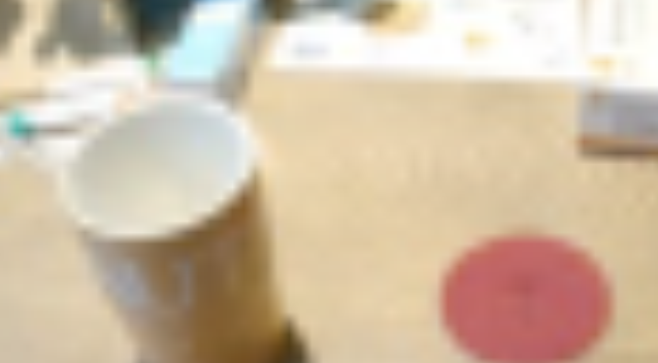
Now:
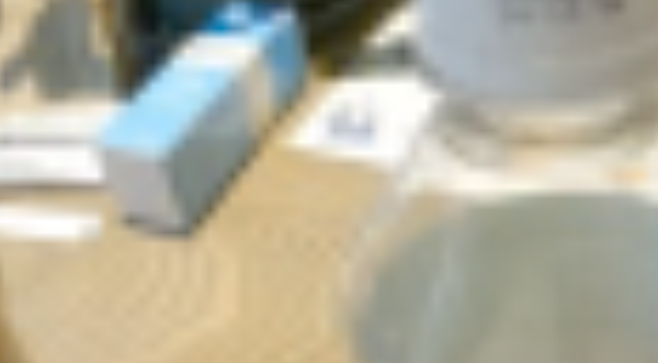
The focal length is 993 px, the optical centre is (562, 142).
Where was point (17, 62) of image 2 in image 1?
[48, 39]
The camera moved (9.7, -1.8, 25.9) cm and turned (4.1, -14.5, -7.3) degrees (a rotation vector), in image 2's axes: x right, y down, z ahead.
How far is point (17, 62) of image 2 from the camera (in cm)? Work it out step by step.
Match in image 1: (48, 39)
Lens distortion: too large to triangulate
Depth by eye ≈ 46.1 cm
